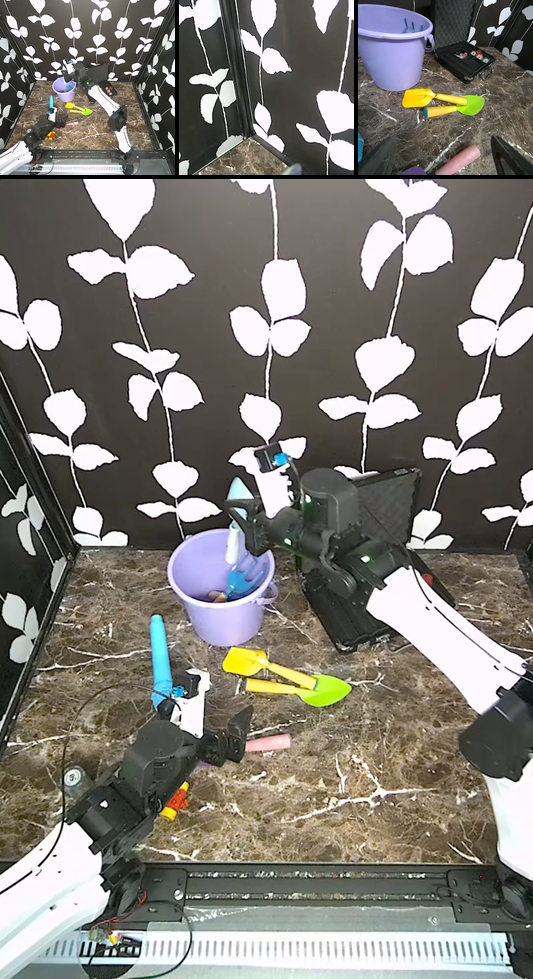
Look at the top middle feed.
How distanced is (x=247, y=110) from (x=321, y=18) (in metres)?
0.385

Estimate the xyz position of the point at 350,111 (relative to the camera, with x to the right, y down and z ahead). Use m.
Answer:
(0.154, 0.044, 0.455)

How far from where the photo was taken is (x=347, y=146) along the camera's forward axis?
49.4 cm

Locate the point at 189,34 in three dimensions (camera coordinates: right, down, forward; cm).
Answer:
(-18.5, -11.6, 55.1)

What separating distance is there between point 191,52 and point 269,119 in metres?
0.275

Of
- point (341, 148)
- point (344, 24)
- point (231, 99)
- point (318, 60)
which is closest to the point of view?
point (344, 24)

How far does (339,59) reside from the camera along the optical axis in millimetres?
430

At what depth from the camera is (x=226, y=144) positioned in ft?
2.423

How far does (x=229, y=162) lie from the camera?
64.3 cm

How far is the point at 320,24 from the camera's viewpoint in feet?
1.412

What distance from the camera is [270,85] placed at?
0.606 meters

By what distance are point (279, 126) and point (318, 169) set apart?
0.468ft

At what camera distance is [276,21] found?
50.4 cm

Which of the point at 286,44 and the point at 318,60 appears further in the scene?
the point at 286,44

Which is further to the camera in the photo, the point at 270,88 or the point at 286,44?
the point at 270,88

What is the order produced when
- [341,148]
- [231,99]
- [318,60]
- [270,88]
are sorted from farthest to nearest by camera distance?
[231,99]
[270,88]
[341,148]
[318,60]

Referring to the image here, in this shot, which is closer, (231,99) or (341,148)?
(341,148)

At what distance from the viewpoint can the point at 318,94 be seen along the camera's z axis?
1.634ft

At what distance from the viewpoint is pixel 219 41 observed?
614 millimetres

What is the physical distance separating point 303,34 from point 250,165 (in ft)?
1.171

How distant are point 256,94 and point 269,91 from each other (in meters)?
0.060

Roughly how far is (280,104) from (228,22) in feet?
0.776

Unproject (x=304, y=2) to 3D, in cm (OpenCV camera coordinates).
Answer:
(6.6, -14.1, 43.7)
